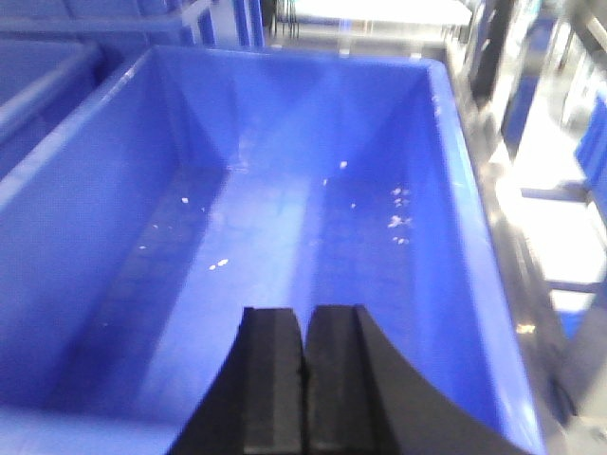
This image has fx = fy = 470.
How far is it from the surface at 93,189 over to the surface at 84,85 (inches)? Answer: 7.4 inches
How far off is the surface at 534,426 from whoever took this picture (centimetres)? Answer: 21.8 centimetres
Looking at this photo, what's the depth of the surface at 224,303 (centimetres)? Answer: 46.7 centimetres
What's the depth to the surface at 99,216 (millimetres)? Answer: 450 millimetres
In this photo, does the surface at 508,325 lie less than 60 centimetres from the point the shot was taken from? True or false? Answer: true
